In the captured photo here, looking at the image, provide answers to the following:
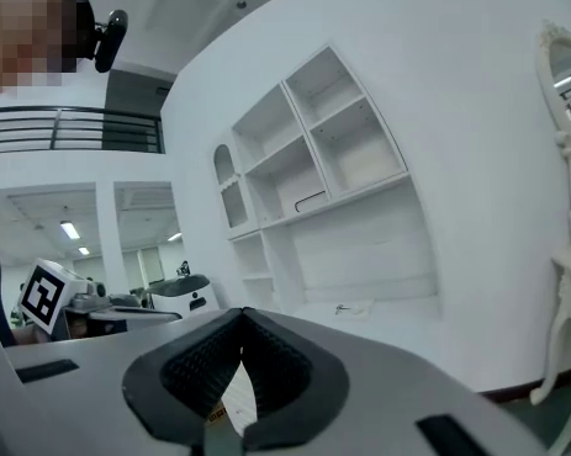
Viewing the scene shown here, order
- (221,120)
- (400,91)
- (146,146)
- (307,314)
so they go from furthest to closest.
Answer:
(146,146) > (221,120) > (307,314) > (400,91)

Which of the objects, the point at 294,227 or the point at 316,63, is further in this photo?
the point at 294,227

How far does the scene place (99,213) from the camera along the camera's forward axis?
3.908 feet

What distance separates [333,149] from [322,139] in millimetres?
95

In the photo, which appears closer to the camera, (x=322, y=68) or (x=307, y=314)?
(x=322, y=68)

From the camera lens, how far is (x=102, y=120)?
165.5 cm

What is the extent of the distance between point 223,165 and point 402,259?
1.10 meters

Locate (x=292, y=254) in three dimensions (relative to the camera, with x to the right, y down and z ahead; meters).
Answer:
(0.044, 0.152, 1.075)

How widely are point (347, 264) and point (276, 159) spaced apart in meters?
0.63

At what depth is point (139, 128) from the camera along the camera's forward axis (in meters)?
2.08

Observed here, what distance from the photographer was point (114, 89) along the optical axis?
1.88 metres

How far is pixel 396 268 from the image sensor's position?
2.678 ft

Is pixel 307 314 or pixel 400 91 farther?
pixel 307 314

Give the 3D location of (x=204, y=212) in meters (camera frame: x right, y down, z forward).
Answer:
(-0.734, -0.135, 1.575)

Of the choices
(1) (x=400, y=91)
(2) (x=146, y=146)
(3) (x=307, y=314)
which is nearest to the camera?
(1) (x=400, y=91)

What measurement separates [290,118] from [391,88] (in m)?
0.57

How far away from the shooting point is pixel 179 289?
4.154ft

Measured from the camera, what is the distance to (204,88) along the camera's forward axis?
141.1 cm

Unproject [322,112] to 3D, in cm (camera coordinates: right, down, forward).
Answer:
(21.2, -58.9, 87.8)

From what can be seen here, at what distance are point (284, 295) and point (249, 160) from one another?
0.77m

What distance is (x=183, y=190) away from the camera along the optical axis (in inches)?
68.86

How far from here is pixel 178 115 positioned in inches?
67.75

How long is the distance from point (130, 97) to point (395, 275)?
4233mm
